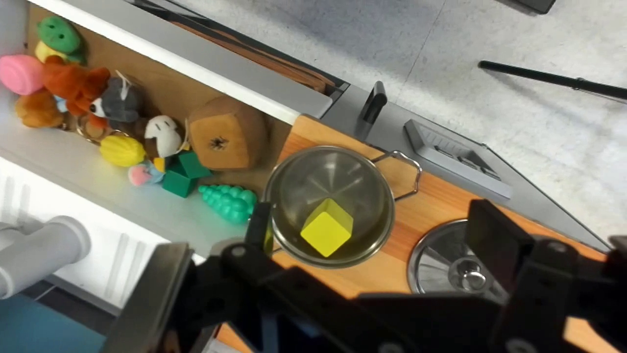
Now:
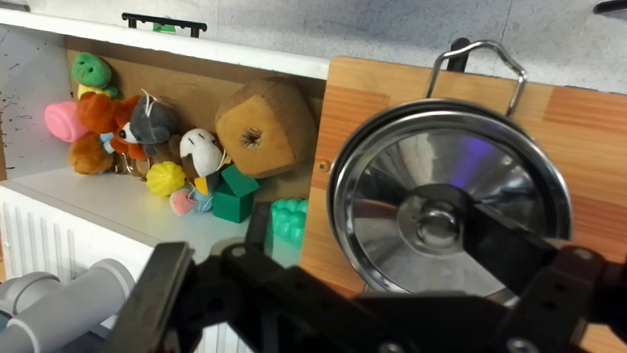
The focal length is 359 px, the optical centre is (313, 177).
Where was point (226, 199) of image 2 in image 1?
[178, 177]
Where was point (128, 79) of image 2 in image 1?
[96, 50]
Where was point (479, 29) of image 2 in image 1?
[398, 54]
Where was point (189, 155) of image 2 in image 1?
[154, 138]
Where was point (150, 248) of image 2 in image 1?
[114, 214]
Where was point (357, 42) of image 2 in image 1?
[298, 34]
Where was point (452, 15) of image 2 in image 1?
[381, 36]
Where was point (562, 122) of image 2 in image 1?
[422, 192]
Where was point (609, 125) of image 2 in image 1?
[443, 200]
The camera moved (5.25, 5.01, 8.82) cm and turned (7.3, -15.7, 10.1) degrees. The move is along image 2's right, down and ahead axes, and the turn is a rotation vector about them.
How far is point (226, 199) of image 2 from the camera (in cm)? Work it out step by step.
Match in image 1: (178, 177)
Lens distortion: small
Corrected for the turn = (178, 177) rotated by (-7.3, 15.7, -10.1) degrees = (287, 236)
Parallax in x = 287 - 226 = 61 px
Pixels from centre = 287 - 313 = -26 px
Depth = (focal length * move right - pixels from centre * move ahead) / parallax = (359 * 5.25 - (-26) * 8.82) / 61 = (1884.75 - (-229.32)) / 61 = 2114.07 / 61 = 34.7 cm
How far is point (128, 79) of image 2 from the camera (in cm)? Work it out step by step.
Match in image 1: (96, 50)
Lens distortion: small
Corrected for the turn = (96, 50) rotated by (-7.3, 15.7, -10.1) degrees = (206, 137)
Parallax in x = 206 - 128 = 78 px
Pixels from centre = 206 - 313 = -107 px
Depth = (focal length * move right - pixels from centre * move ahead) / parallax = (359 * 5.25 - (-107) * 8.82) / 78 = (1884.75 - (-943.74)) / 78 = 2828.49 / 78 = 36.3 cm
